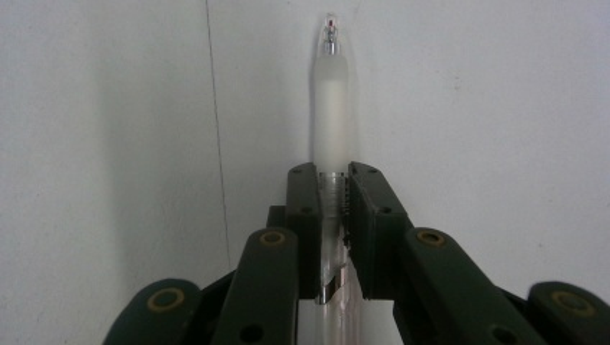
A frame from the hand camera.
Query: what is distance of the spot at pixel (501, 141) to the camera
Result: Approximately 11.1 centimeters.
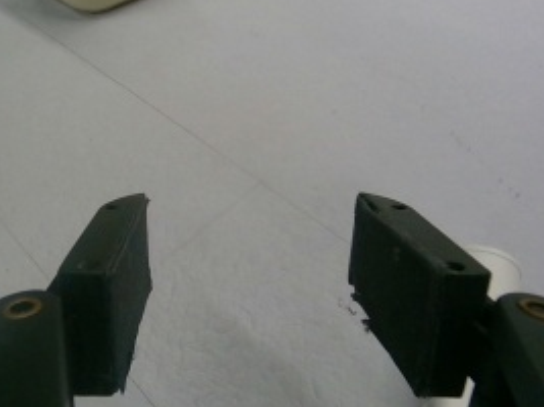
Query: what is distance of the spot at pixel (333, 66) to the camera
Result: Approximately 25.3 centimeters.
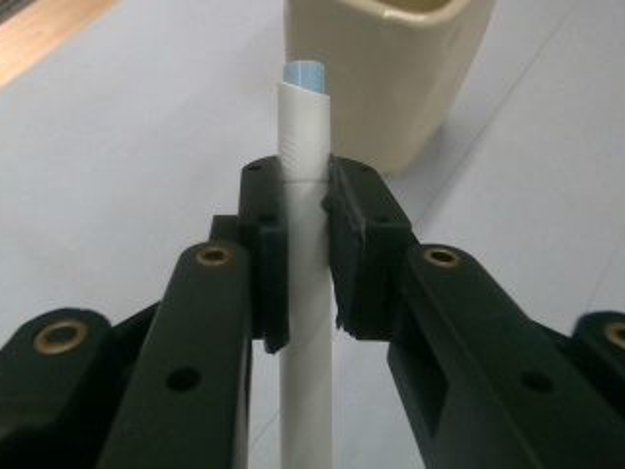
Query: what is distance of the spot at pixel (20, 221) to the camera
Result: Approximately 23.8 centimeters.
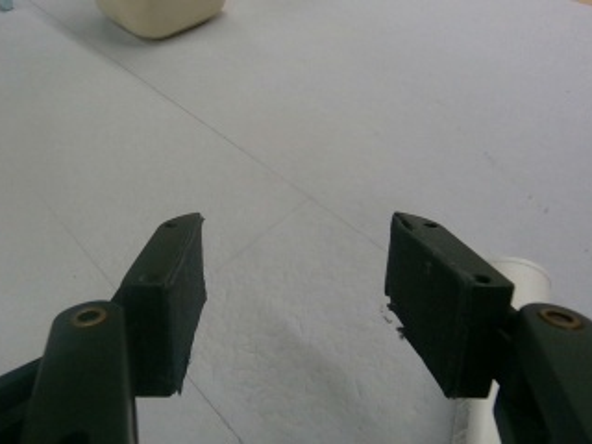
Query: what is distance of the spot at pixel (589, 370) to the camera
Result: Approximately 5.9 centimeters.
